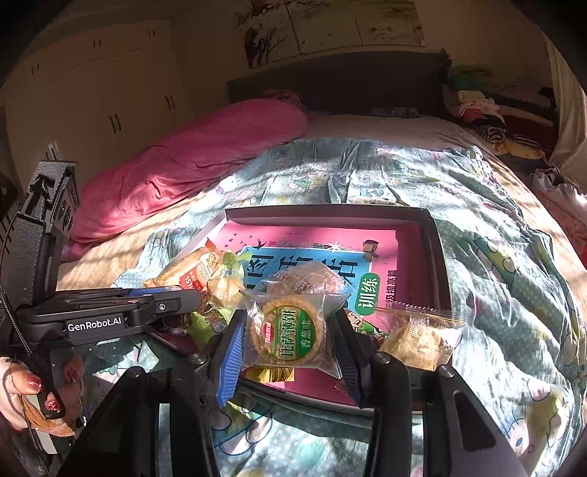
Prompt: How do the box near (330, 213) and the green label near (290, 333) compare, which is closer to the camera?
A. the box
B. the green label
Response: B

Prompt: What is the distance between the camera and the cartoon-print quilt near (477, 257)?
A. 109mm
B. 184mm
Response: B

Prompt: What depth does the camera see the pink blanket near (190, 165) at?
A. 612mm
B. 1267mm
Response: A

